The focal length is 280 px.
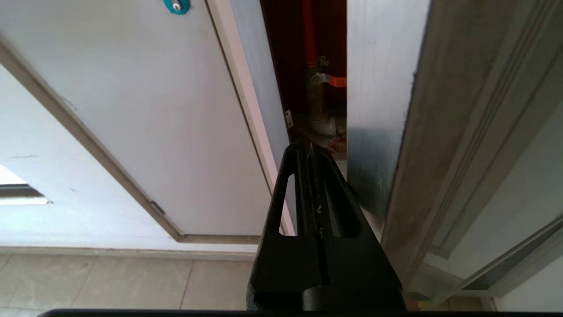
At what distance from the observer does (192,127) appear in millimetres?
828

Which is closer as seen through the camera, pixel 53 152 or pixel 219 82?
pixel 219 82

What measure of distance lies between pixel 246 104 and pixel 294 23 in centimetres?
30.7

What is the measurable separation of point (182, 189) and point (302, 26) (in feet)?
2.644

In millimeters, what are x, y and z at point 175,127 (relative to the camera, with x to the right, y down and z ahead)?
(-320, -92, 837)

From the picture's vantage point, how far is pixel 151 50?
65.5cm

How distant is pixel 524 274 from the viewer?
891 millimetres

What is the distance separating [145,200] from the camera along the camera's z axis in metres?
1.159

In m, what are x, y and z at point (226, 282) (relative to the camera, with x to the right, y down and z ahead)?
(-0.287, 0.610, 1.411)

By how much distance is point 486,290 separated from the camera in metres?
1.012

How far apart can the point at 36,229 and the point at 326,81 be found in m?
1.723

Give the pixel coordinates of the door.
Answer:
(378, 110)

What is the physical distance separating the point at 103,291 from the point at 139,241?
0.350 metres

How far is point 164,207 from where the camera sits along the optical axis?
1.202 meters

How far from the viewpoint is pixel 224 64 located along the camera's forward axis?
2.185 feet

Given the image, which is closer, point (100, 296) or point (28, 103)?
point (28, 103)

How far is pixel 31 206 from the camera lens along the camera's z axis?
1262 mm

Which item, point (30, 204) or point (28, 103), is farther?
point (30, 204)
